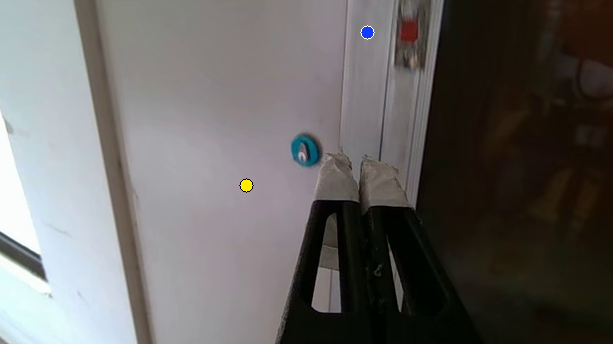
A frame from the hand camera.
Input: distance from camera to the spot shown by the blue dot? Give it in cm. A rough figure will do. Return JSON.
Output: {"value_cm": 33}
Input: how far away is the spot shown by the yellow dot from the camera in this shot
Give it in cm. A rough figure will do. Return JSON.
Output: {"value_cm": 77}
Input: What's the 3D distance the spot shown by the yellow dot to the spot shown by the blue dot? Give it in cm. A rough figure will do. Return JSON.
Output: {"value_cm": 48}
